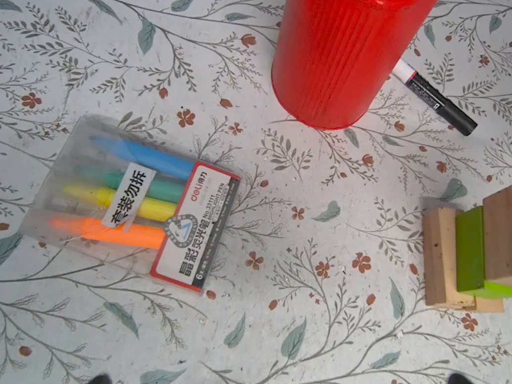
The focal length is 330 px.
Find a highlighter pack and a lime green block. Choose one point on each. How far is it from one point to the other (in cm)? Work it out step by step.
Highlighter pack: pixel (134, 205), depth ≈ 25.3 cm
Lime green block: pixel (473, 285), depth ≈ 24.8 cm
Difference in the image plane ≈ 26.0 cm
Depth difference = 25.3 - 24.8 = 0.5 cm
Distance = √(difference in the image plane² + depth difference²) = √(26.0² + 0.5²) = 26.0 cm
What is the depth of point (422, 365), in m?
0.272
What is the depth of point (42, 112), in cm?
28.3
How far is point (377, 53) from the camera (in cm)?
23.7
